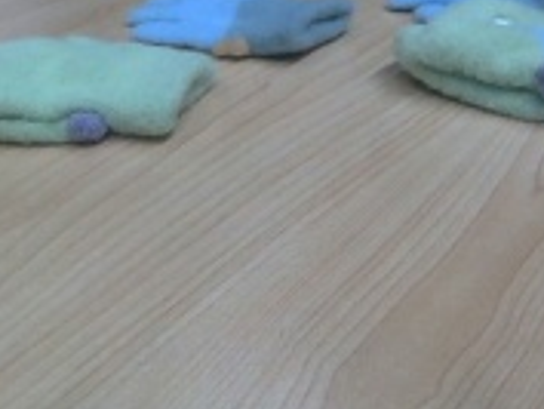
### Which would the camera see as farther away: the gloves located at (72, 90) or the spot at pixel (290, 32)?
spot at pixel (290, 32)

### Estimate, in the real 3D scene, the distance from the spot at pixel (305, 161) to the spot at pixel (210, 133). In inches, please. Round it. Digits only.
2

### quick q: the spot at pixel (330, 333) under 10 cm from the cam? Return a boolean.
false

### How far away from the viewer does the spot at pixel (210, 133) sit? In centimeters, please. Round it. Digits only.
27

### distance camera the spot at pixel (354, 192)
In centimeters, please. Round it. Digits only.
24

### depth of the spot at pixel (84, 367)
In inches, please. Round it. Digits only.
7

